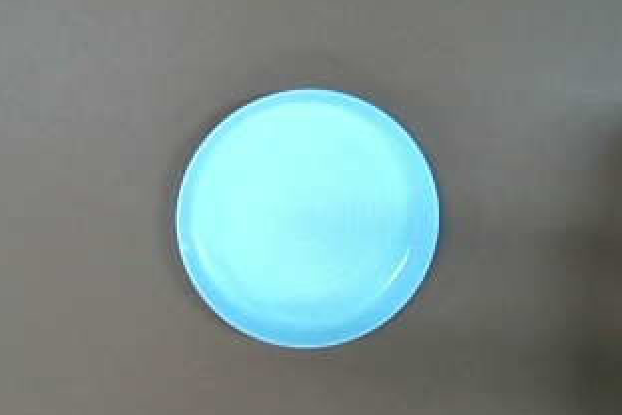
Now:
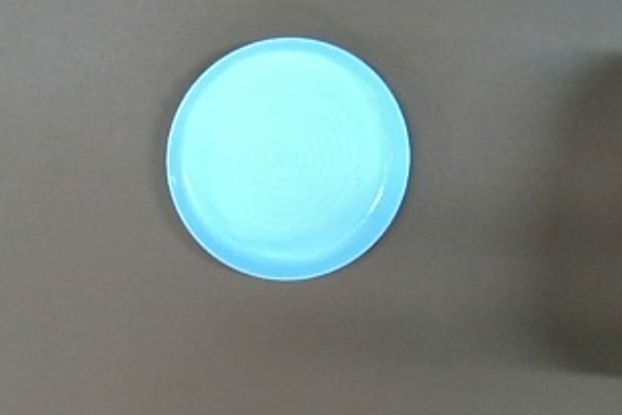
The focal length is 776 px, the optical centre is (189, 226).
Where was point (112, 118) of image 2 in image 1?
[118, 171]
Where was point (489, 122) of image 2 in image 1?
[523, 180]
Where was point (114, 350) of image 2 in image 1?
out of view
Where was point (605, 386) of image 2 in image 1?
out of view
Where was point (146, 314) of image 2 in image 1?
[152, 379]
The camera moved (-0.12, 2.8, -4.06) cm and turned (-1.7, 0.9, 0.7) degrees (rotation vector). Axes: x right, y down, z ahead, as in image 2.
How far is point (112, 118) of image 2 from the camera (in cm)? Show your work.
Match in image 1: (118, 171)
Lens distortion: small
With the camera's turn undone = (118, 171) rotated by (1.7, -0.9, -0.7) degrees = (105, 149)
Parallax in y = 149 - 118 = 31 px
Pixels from centre = 149 - 226 = -77 px
Depth = (focal length × move down - pixels from centre × move ahead) / parallax = (776 × 2.8 - (-77) × (-4.06)) / 31 = (2172.8 - 312.62) / 31 = 1860.18 / 31 = 60.0 cm
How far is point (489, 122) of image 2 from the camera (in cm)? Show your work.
Match in image 1: (523, 180)
Lens distortion: small
With the camera's turn undone = (523, 180) rotated by (1.7, -0.9, -0.7) degrees = (509, 153)
Parallax in y = 153 - 122 = 31 px
Pixels from centre = 153 - 226 = -73 px
Depth = (focal length × move down - pixels from centre × move ahead) / parallax = (776 × 2.8 - (-73) × (-4.06)) / 31 = (2172.8 - 296.38) / 31 = 1876.42 / 31 = 60.5 cm
